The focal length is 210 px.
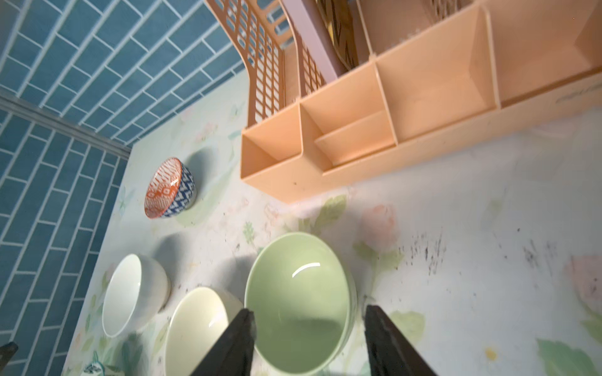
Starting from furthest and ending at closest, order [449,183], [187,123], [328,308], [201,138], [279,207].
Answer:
[187,123] > [201,138] > [279,207] > [328,308] > [449,183]

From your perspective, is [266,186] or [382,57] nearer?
[382,57]

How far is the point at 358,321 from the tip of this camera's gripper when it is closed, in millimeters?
157

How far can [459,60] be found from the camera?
19.8 centimetres

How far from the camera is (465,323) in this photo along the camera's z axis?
18.1cm

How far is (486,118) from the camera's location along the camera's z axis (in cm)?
18.0

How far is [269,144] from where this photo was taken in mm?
288

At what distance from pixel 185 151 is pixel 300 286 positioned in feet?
1.536

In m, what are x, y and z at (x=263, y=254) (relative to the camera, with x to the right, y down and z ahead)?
(-0.043, 0.062, 0.234)

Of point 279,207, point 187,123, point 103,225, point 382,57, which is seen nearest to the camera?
point 382,57

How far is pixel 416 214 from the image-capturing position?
0.225 m

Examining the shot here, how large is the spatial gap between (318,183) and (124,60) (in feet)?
1.915

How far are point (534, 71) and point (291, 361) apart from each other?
0.342 m

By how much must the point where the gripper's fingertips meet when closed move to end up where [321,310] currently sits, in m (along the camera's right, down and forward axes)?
(0.022, 0.073, 0.146)

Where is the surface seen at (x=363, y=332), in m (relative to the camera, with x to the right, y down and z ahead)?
(0.062, 0.132, 0.216)

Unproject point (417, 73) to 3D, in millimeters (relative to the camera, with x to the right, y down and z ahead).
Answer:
(111, -109, 205)

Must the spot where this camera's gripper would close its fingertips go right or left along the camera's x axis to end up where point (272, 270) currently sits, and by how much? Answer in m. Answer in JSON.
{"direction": "left", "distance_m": 0.034}

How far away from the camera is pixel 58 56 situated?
1.582ft

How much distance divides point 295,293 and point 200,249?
226mm

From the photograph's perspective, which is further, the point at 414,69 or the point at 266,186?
the point at 266,186

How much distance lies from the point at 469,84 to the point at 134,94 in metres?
0.755

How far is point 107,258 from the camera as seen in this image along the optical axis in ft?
1.916

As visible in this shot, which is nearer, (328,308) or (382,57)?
(382,57)

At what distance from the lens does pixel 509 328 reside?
0.548 ft

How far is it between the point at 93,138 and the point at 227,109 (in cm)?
53.9

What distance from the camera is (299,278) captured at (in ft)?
0.846

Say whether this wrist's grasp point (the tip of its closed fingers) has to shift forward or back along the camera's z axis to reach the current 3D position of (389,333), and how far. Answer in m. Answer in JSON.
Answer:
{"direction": "back", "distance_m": 0.021}
